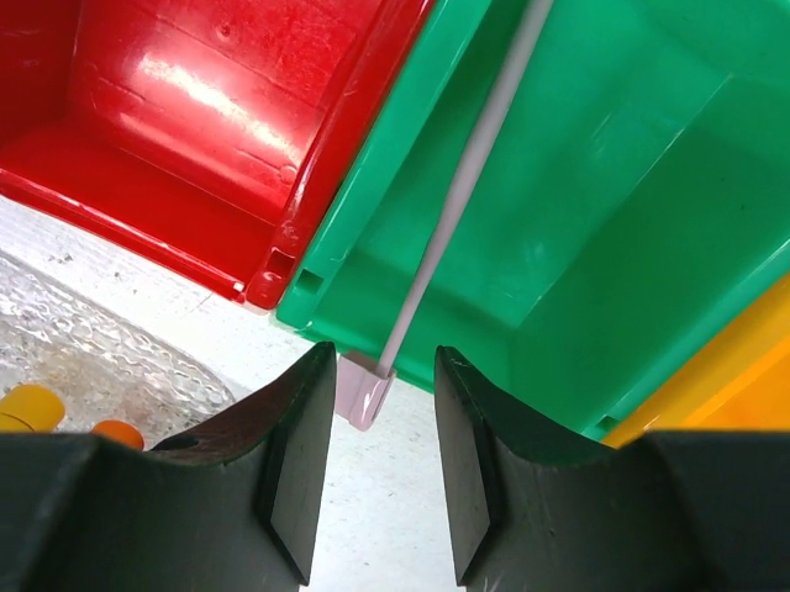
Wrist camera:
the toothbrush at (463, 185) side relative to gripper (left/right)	right
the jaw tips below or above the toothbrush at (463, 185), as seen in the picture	below
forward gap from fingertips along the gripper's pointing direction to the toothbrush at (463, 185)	5.7 centimeters
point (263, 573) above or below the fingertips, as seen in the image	below
